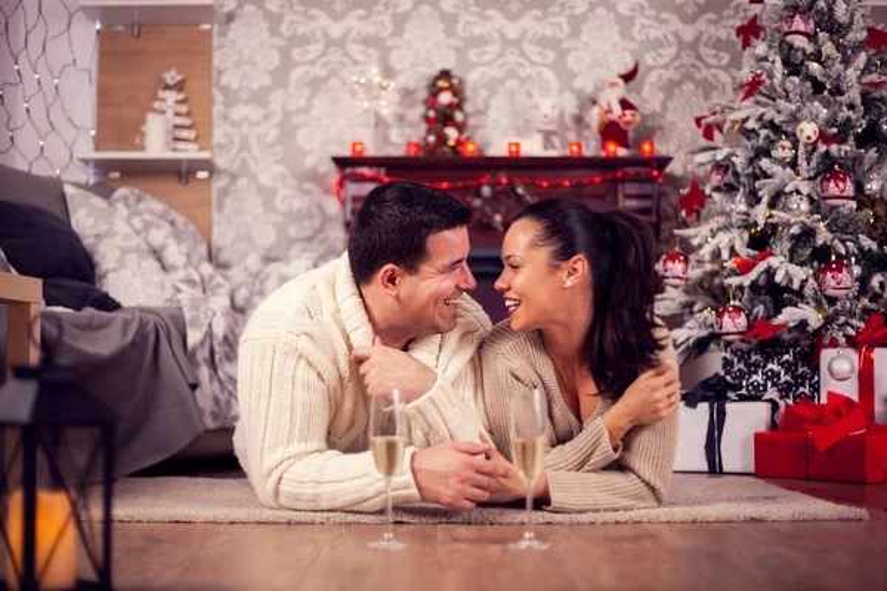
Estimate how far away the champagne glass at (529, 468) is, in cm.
145.1
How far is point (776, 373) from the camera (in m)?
3.635
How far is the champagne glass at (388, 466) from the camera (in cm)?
145.6
